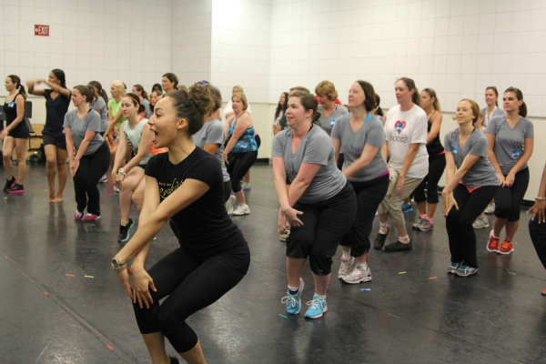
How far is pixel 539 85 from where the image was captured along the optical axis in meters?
8.23

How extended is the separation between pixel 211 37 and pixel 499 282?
9.09 m

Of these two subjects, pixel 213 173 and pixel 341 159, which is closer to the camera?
pixel 213 173

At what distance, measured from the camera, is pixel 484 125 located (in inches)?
321

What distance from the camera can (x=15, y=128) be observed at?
832cm

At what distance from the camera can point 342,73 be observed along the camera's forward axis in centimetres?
1113

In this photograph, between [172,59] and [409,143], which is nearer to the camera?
[409,143]

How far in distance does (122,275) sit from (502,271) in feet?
12.8

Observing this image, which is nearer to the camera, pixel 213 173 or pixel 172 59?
pixel 213 173

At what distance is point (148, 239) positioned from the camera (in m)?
2.50

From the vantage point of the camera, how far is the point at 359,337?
11.5 ft

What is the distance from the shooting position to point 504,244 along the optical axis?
18.8 feet

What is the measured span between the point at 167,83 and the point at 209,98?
5065 mm

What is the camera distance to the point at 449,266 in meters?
5.04

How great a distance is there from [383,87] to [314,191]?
7.13m

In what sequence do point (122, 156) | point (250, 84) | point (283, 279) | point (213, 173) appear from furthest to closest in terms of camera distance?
point (250, 84)
point (122, 156)
point (283, 279)
point (213, 173)

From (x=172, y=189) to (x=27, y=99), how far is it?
1056 cm

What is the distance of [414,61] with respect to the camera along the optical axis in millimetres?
9797

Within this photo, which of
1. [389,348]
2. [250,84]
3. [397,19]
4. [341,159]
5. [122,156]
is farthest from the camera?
[250,84]

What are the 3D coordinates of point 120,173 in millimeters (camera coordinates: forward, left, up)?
(5371, 1533, 87)

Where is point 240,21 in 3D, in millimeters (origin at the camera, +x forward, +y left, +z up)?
(12414, 751, 3734)

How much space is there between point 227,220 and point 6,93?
418 inches

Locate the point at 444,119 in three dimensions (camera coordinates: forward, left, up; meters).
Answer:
(9.37, -3.01, 1.09)
